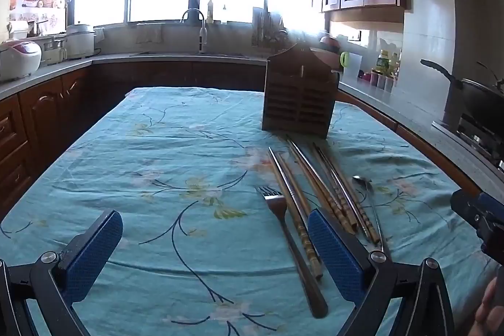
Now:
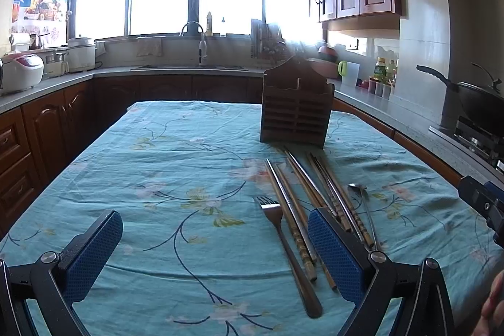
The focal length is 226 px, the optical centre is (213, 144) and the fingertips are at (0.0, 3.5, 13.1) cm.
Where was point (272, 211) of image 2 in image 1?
[275, 203]
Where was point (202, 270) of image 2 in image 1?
[202, 266]
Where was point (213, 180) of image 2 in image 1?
[213, 169]
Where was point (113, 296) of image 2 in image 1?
[107, 293]
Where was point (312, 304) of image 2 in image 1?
[317, 303]
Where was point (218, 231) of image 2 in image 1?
[219, 224]
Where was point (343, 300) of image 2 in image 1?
[344, 300]
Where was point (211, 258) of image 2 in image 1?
[211, 253]
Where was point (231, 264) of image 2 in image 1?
[233, 260]
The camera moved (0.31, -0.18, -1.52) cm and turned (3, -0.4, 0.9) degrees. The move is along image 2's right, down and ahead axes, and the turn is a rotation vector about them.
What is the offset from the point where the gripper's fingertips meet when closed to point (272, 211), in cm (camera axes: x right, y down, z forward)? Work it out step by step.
Match in image 1: (275, 203)
Lens distortion: small
Without the rotation = (275, 203) rotated by (-3, 0.4, -0.9) degrees = (279, 215)
Shift in x = 279 - 272 = 7 px, too small to triangulate
Depth ≈ 25.5 cm
Right of the camera ≈ 7.0 cm
Down from the camera ≈ 8.0 cm
Offset = (right, down, depth) - fingertips = (7.0, 8.0, 25.5) - (0.0, 3.5, 13.1) = (7.0, 4.5, 12.4) cm
Between the fingers? no
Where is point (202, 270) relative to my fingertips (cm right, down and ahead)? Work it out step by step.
Match in image 1: (202, 266)
Lens distortion: too large to triangulate
Depth ≈ 17.9 cm
Right of the camera ≈ -1.0 cm
Down from the camera ≈ 11.3 cm
Offset = (right, down, depth) - fingertips = (-1.0, 11.3, 17.9) - (0.0, 3.5, 13.1) = (-1.0, 7.8, 4.8) cm
Between the fingers? no
